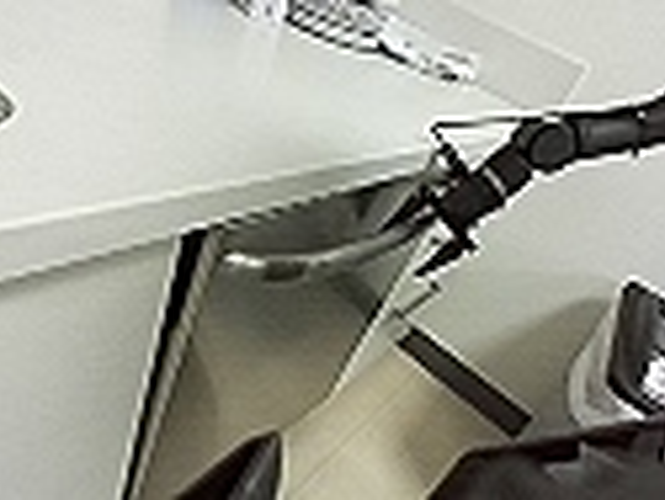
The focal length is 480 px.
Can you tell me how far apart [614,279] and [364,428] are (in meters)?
0.807

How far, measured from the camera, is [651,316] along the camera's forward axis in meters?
0.955

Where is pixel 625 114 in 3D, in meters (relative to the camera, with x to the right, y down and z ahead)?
(0.382, -0.177, 0.615)

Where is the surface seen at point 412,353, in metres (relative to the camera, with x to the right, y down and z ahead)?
(0.283, 0.368, 1.698)

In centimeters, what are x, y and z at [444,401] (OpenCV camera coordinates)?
(37.5, 50.9, 160.3)

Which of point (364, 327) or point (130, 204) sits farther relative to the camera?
point (364, 327)

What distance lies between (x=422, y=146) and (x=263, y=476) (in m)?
0.583

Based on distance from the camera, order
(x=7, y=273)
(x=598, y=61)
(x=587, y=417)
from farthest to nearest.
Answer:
(x=598, y=61) > (x=587, y=417) > (x=7, y=273)

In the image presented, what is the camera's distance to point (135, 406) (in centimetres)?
54.7

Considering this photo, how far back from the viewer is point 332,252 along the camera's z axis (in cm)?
53.3

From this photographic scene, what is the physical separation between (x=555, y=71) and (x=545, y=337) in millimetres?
747

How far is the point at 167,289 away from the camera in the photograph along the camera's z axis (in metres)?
0.452

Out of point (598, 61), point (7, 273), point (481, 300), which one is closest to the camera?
point (7, 273)

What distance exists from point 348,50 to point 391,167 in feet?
1.592

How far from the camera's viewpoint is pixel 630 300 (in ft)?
3.399

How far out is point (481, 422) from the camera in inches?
61.94

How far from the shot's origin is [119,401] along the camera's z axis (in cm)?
51.4

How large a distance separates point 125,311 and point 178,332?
0.082 metres

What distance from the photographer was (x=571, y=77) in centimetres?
118.3

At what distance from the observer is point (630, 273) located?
48.64 inches

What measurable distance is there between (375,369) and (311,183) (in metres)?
1.237

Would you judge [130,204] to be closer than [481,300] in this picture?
Yes

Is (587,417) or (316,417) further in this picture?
(316,417)
